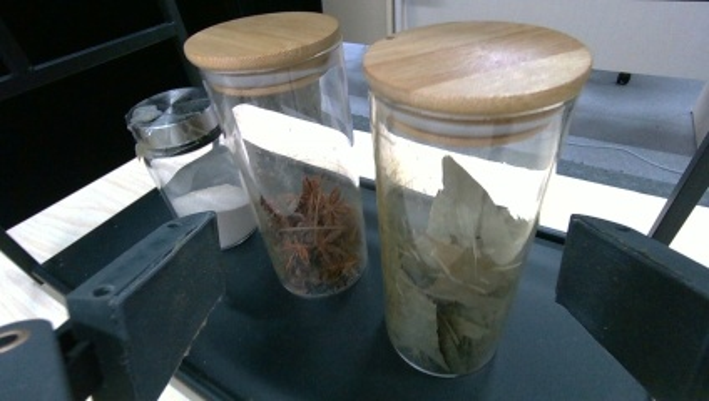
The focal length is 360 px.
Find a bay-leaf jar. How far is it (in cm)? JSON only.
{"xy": [467, 201], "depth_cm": 11.7}
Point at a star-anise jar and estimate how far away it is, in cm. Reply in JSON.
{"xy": [298, 167], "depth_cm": 17.1}
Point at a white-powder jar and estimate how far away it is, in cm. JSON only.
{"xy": [196, 179], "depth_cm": 23.3}
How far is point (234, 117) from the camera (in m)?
0.159
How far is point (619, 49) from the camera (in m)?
1.157
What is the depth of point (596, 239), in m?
0.072
